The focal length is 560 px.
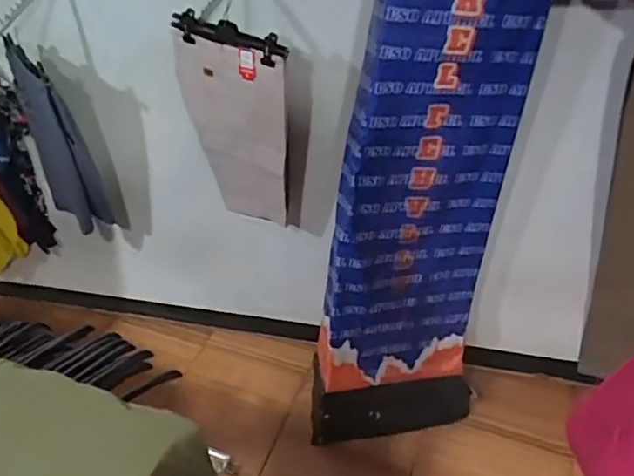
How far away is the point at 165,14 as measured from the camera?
4.511 feet

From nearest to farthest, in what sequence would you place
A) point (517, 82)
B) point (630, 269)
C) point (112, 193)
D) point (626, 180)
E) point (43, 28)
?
point (517, 82), point (626, 180), point (630, 269), point (43, 28), point (112, 193)

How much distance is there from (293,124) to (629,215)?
813 mm

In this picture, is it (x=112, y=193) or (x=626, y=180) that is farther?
(x=112, y=193)

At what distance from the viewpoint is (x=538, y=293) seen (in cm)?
161.2

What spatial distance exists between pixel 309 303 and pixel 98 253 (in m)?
0.765

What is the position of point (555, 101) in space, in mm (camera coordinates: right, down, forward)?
(497, -285, 1207)

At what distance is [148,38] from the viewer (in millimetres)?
1453

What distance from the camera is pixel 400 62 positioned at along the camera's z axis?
1.111 meters

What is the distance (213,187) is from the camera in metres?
1.624

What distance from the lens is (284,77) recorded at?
1.297m

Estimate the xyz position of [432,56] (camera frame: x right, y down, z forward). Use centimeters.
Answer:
(22.4, -35.3, 110.9)

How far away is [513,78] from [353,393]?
89.7 cm

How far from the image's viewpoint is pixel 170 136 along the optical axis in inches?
62.06

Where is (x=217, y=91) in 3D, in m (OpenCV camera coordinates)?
(-0.251, -0.367, 1.400)

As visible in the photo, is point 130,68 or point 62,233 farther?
point 62,233

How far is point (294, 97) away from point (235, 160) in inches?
9.89

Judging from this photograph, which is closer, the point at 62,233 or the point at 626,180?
the point at 626,180

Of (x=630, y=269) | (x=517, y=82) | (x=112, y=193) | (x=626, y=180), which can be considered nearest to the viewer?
(x=517, y=82)

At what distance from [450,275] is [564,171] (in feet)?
1.220

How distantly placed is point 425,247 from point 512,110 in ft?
1.247

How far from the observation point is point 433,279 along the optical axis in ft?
4.825

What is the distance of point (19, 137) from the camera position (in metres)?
1.750
